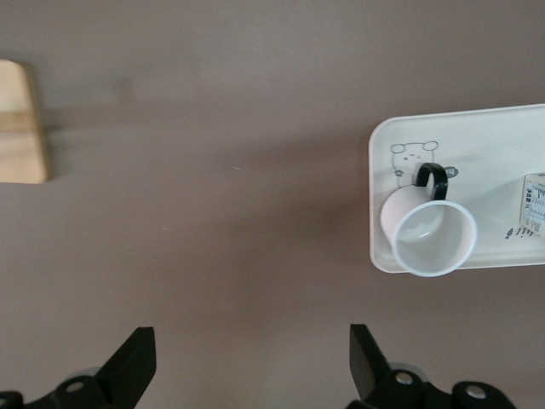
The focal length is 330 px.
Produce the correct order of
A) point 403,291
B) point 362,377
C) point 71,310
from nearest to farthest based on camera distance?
point 362,377 < point 403,291 < point 71,310

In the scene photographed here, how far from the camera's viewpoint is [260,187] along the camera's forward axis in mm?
458

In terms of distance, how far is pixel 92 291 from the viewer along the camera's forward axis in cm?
53.3

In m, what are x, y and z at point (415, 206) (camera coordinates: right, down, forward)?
(0.163, -0.002, 0.384)

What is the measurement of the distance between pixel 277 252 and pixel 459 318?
0.302m

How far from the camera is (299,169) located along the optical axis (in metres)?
0.446

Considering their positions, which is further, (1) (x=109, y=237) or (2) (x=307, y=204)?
(1) (x=109, y=237)

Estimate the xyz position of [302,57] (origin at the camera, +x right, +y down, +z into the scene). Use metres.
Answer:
(0.033, -0.183, 0.400)

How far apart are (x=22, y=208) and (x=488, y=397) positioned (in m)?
0.596

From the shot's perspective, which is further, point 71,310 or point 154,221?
point 71,310

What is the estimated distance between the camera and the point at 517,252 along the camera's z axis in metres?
0.464

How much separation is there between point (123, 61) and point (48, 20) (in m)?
0.099

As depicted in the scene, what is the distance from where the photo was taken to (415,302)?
50.2 centimetres

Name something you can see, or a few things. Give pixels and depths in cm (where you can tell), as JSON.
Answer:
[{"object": "milk", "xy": [534, 205]}, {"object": "cup", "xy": [427, 234], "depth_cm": 46.3}, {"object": "tray", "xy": [381, 190], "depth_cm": 44.8}]

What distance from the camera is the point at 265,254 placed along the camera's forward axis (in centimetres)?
49.0

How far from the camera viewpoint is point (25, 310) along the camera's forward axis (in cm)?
55.4

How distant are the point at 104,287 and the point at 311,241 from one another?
0.341 meters

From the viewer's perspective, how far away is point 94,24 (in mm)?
402
